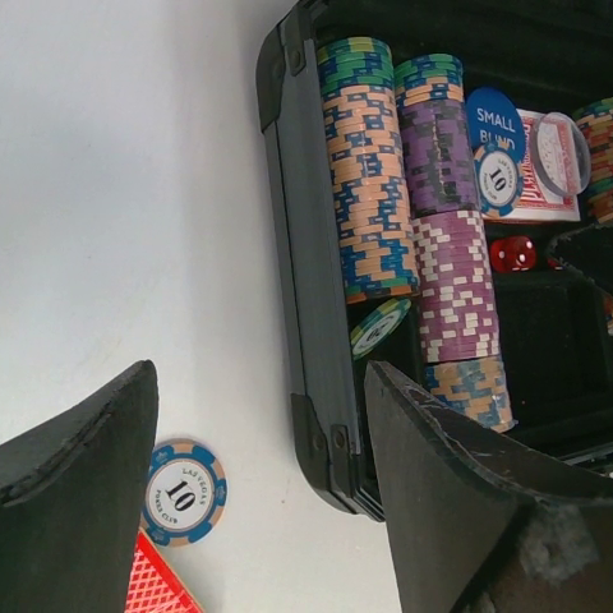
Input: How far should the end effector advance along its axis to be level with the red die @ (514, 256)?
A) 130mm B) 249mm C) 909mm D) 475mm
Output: A
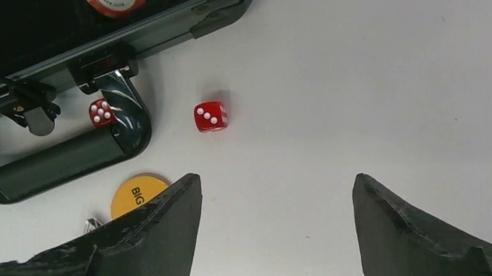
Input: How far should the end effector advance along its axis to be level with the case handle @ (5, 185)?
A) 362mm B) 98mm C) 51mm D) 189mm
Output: C
